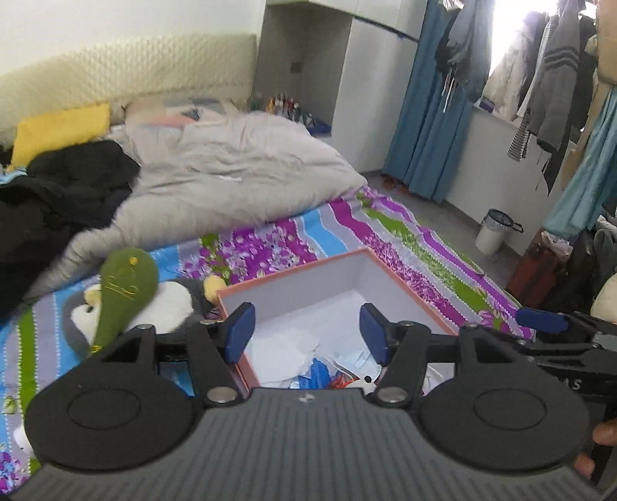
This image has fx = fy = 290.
what's the real distance the spot at (275, 7) to the spot at (308, 17)
[1] 0.19 metres
[2] 0.27 metres
2
The spot at (278, 32) from the spot at (145, 138), distance?
[1] 0.38 metres
[2] 1.38 metres
[3] 0.72 metres
2
What distance separates the spot at (236, 116) from the spot at (265, 302)?
[1] 1.01 metres
[2] 0.51 metres
1
